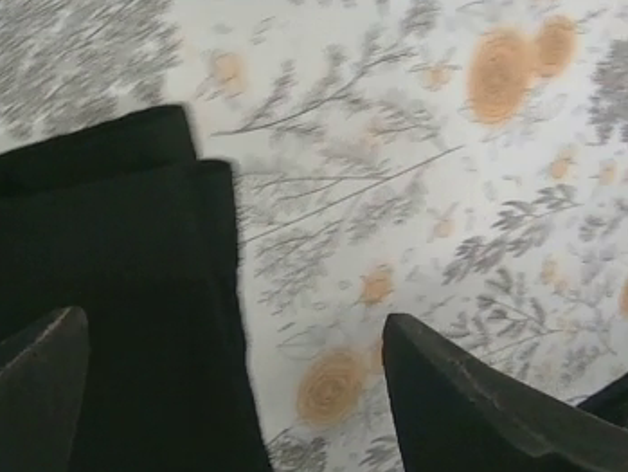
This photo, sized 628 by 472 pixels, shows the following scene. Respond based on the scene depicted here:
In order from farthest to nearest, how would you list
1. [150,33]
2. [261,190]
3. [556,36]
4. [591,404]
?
[591,404] → [556,36] → [261,190] → [150,33]

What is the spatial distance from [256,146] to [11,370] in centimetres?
18.8

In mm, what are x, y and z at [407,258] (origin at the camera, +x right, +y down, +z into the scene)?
(45, 11, 350)

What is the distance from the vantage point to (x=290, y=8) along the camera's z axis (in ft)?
0.89

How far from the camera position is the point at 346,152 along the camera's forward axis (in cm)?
30.9

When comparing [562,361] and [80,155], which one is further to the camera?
[562,361]

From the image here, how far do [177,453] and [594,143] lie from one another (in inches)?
11.38

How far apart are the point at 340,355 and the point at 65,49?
7.51 inches

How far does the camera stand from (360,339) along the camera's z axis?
0.35 meters

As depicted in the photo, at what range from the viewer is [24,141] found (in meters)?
0.22

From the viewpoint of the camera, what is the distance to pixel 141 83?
0.24 meters

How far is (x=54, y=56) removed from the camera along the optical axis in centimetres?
22.3

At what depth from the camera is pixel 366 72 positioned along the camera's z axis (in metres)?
0.30

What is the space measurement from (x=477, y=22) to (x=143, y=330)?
20.8 cm

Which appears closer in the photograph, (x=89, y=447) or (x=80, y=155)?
(x=80, y=155)

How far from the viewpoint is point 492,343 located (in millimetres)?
412

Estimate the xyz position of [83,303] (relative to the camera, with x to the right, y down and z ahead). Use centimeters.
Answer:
(-8.0, 2.3, 23.7)

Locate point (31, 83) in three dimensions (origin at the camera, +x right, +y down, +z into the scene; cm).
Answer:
(-9.2, -4.9, 22.1)

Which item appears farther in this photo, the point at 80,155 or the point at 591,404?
the point at 591,404

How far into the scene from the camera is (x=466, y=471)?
0.320ft

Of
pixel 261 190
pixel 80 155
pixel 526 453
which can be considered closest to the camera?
pixel 526 453

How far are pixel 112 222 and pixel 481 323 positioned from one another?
238 millimetres

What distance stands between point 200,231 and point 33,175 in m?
0.07
